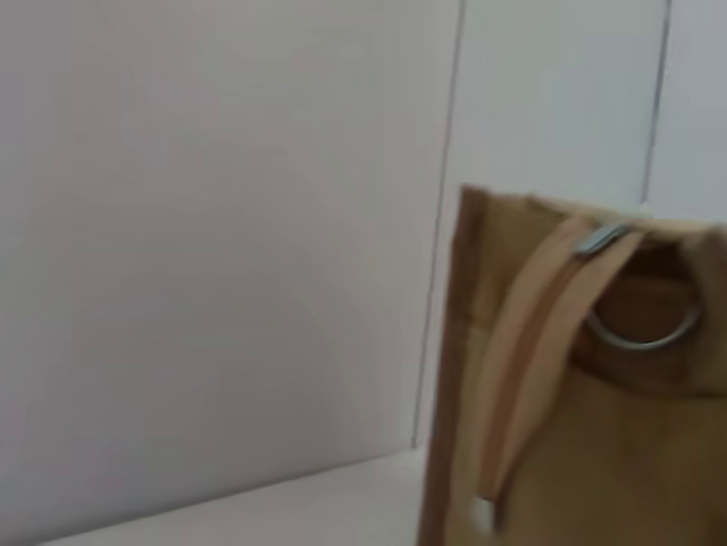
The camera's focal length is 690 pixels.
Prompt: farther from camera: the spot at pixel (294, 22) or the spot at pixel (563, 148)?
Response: the spot at pixel (563, 148)

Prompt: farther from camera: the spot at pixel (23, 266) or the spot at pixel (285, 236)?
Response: the spot at pixel (285, 236)

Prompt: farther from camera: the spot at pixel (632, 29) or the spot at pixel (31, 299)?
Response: the spot at pixel (632, 29)

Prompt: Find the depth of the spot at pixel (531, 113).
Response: 67.0 cm

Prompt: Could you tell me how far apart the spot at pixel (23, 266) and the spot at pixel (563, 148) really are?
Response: 53.7 cm

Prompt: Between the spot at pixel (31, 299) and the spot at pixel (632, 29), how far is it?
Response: 68.4 cm

